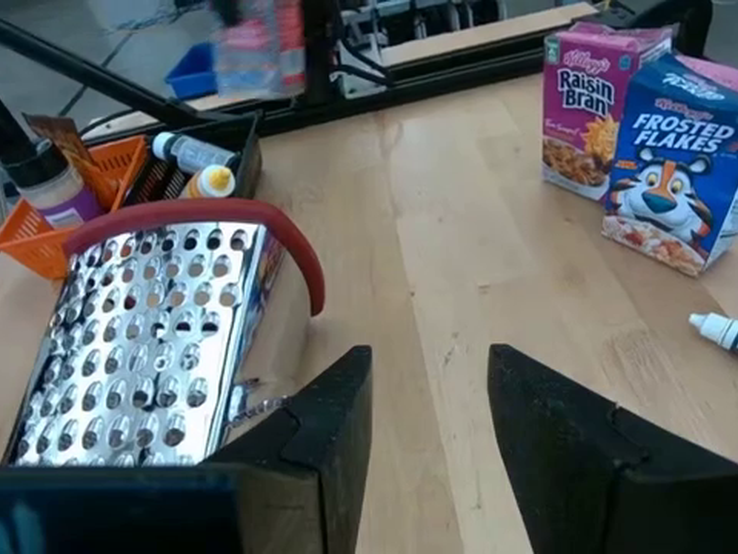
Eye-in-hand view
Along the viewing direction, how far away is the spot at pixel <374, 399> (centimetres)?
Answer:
Looks like 31.6 cm.
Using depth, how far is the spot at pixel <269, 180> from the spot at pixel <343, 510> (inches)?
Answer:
They're about 19.4 in apart.
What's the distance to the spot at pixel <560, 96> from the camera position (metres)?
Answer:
Its depth is about 0.368 m.
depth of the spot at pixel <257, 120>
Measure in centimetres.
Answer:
Depth: 51.6 cm.
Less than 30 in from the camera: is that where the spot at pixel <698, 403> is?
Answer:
Yes.
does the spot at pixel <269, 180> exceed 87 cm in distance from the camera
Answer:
No.
